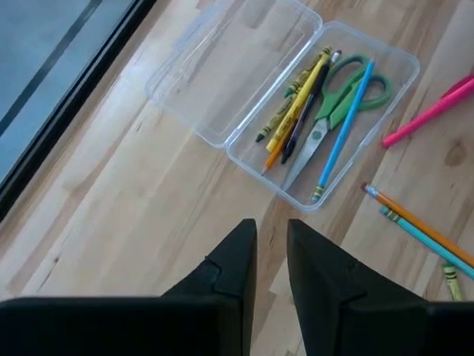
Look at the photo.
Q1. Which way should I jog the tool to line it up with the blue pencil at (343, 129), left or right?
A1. Right.

